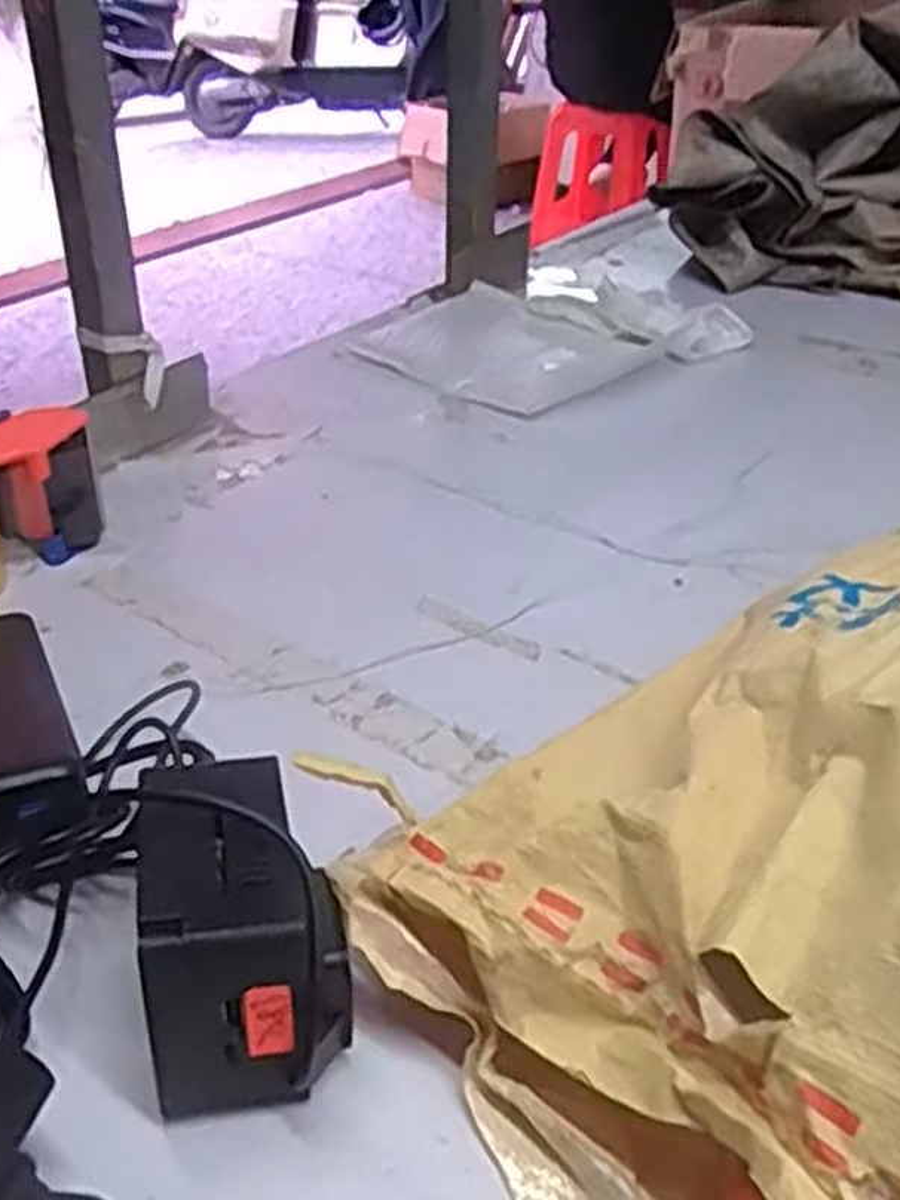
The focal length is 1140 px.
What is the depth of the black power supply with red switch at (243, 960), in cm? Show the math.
Edge pixels: (218, 760), (263, 1108)
True size ≈ 10.4 cm
Apparent size = sqrt((263 - 218)^2 + (1108 - 760)^2) = 351 px
Depth = focal length * true size / apparent size = 1140 * 10.4 / 351 = 33.8 cm
